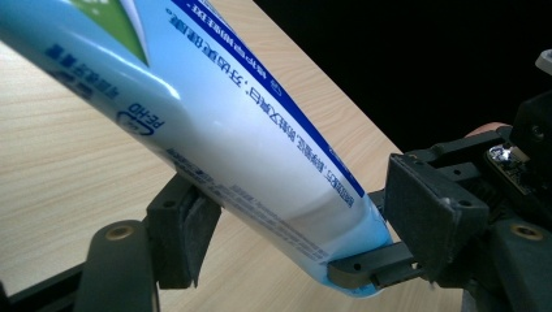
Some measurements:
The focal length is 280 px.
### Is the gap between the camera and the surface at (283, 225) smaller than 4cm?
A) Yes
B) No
B

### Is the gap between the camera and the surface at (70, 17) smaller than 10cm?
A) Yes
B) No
A

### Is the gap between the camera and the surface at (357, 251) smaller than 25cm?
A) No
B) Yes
B

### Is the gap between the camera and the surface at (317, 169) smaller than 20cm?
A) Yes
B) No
A

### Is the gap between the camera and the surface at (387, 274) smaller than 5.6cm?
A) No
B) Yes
A

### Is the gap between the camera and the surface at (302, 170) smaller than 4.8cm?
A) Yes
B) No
B

